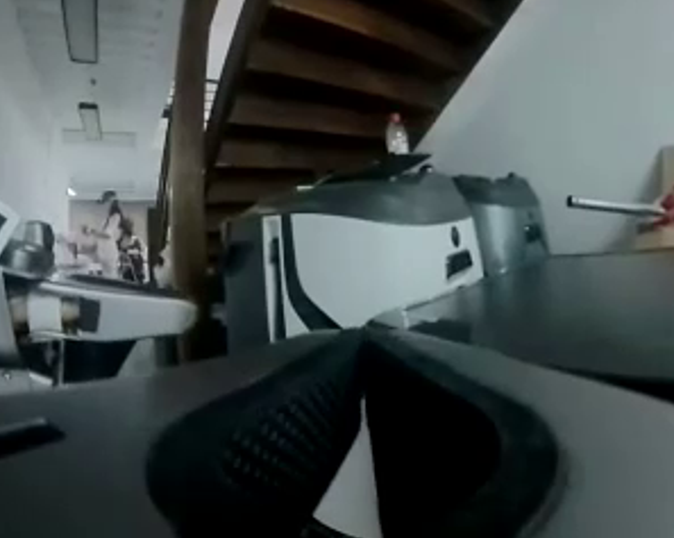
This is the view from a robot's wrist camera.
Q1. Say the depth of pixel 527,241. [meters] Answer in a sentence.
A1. From the lens, pixel 527,241 is about 1.224 meters away.

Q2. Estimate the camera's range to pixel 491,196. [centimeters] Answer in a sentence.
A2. Seen from the camera, pixel 491,196 lies at a depth of 119.4 centimeters.

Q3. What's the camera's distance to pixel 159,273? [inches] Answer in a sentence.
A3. From the lens, pixel 159,273 is about 82.2 inches away.

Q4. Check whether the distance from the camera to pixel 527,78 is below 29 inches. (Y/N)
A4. N

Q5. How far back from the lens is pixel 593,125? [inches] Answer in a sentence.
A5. From the viewpoint of this photo, pixel 593,125 is 47.7 inches away.

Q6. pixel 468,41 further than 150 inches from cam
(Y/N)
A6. N

